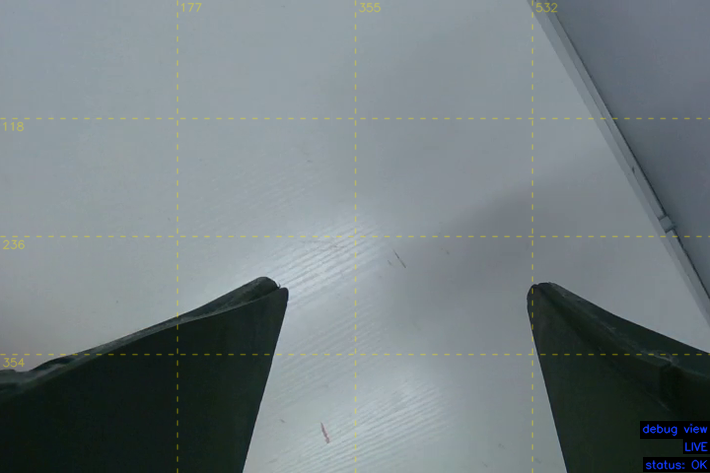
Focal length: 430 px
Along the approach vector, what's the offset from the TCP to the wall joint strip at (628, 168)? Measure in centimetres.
17.0
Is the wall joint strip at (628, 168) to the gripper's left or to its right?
right
